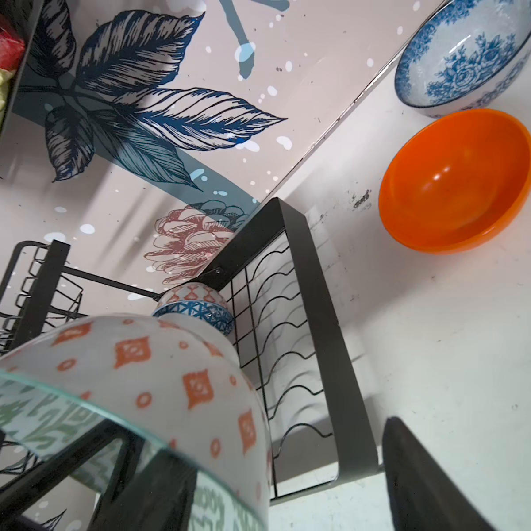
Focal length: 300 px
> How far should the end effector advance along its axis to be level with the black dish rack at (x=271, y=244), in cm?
33 centimetres
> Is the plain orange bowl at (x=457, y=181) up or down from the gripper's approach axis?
Up
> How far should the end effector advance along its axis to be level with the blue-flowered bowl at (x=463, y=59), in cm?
30 centimetres
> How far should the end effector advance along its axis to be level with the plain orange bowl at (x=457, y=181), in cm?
21 centimetres
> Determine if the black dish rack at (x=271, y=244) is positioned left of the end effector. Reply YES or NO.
YES
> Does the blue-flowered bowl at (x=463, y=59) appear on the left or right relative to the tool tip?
Right
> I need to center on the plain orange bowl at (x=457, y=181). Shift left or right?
Right
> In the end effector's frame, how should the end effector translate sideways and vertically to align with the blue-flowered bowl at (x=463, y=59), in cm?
Right by 17 centimetres / up by 12 centimetres
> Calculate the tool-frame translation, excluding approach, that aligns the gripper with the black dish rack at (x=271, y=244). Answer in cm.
Left by 3 centimetres / down by 8 centimetres
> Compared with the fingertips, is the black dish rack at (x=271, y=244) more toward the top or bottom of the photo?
Top
